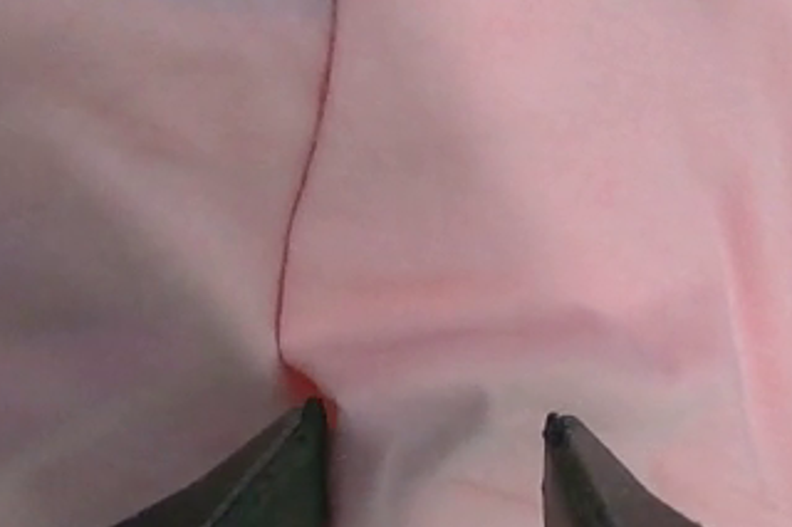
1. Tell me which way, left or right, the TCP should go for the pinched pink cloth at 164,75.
left
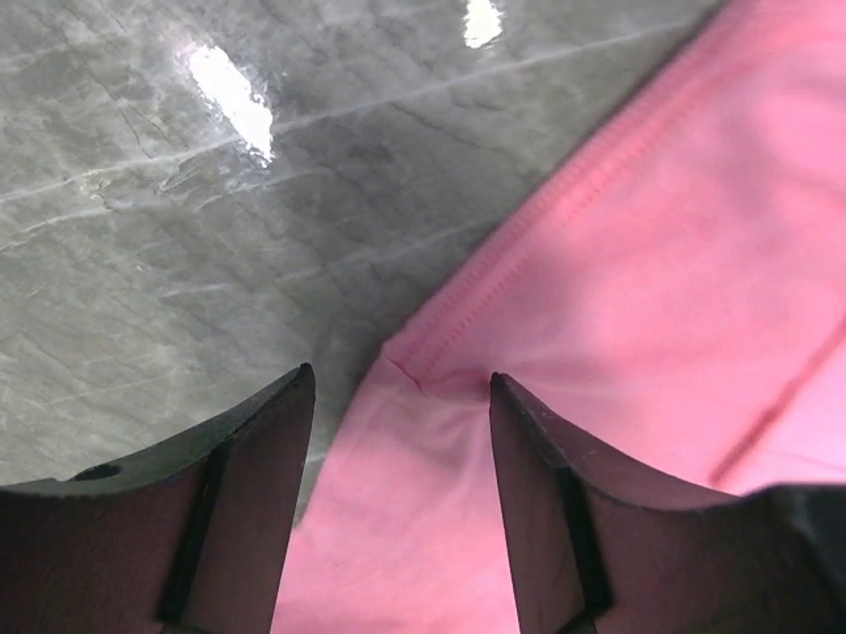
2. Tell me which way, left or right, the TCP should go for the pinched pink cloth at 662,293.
right
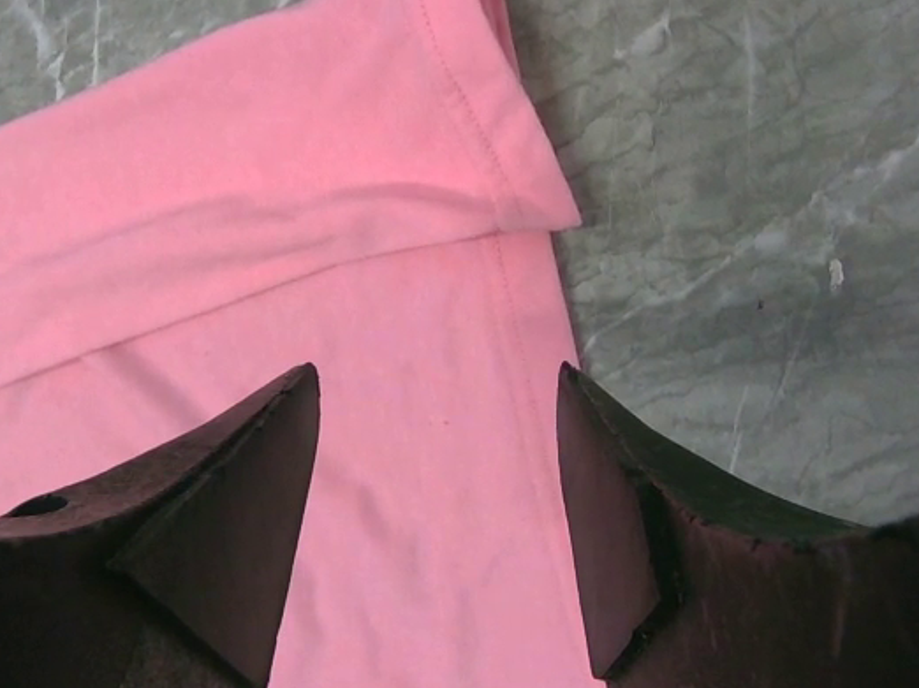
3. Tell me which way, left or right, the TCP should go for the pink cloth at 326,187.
left
